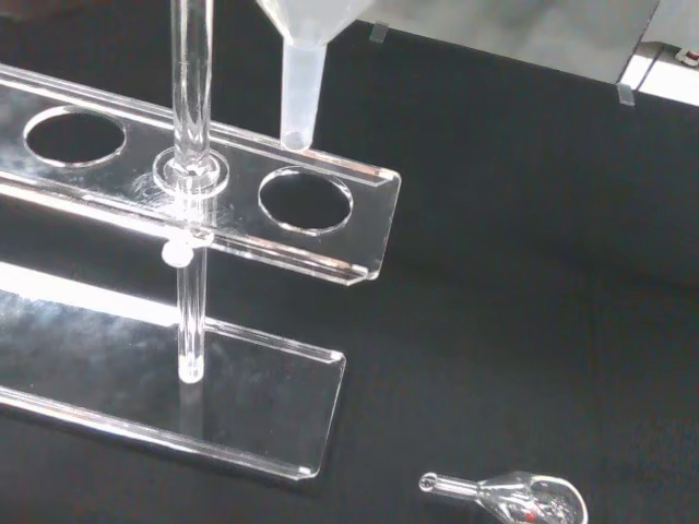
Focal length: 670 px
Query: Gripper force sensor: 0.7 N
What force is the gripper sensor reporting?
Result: 0.7 N
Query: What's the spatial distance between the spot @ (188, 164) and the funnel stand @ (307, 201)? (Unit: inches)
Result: 11.1
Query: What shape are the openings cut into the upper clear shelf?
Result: Round
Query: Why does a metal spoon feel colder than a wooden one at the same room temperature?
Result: Metal conducts heat away from your hand faster than wood does.
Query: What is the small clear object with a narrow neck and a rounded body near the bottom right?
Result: It looks like a small piece of glassware, such as a flask.
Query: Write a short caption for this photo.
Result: Clear laboratory equipment stands on a dark work surface.
